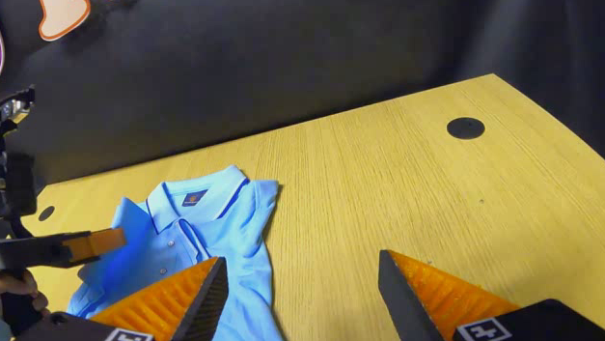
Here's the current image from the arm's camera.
What's the distance to the spot at (524,105) from the camera position, in centimeters? Round it. 38 cm.
Is the spot at (508,282) at a shallower depth than the spot at (288,88)? True or false? True.
How far into the scene is the spot at (368,199), counting from the camera, in centimeters? Round it. 36 cm.
How far away from the viewer does the spot at (509,25) sit, in centimeters? Round it. 44 cm.
What's the camera depth reading for the spot at (311,44), in centimeters? Round it. 44 cm.
What's the depth to the spot at (165,155), in centimeters? Round it. 57 cm.
